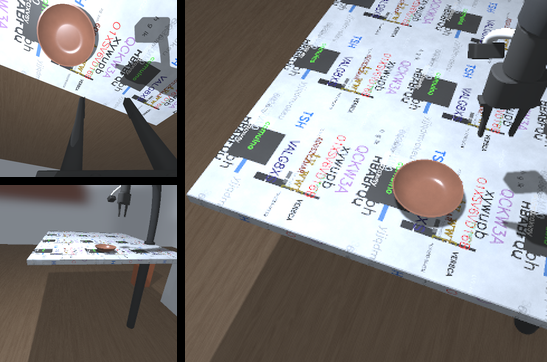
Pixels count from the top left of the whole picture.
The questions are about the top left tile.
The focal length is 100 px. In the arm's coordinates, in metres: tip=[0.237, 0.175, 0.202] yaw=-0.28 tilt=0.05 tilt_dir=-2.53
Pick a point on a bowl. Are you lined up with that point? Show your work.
Bowl: pixel (65, 34)
Going straight down, the gripper lands at: (96, 51)
Offset right in the image: about -0.082 m
Offset up in the image: about 0.040 m
Image right, in the arm's axes = (cos(yaw), sin(yaw)) = (cos(-0.28), sin(-0.28)) = (0.961, -0.276)
Image up, in the arm's axes = (-sin(yaw), cos(yaw)) = (0.276, 0.961)
Move = offset right * image right + offset up * image up = -0.082 * (0.961, -0.276) + 0.040 * (0.276, 0.961) = (-0.068, 0.061) m
Goal = tip + move = (0.237, 0.175) + (-0.068, 0.061) = (0.169, 0.236) m
Length of the move = sqrt((-0.068)^2 + 0.061^2) = 0.091 m
Lined up (within 0.02 m)? 0.091 >= 0.02, so no
